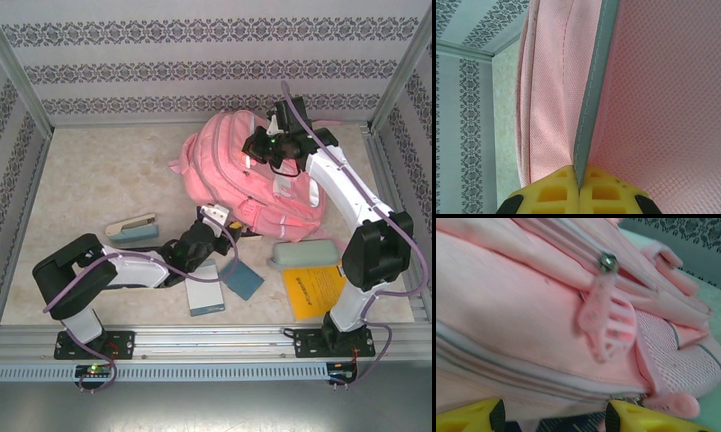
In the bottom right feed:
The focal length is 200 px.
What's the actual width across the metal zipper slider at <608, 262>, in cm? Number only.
1.1
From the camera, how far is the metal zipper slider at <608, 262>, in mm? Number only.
102
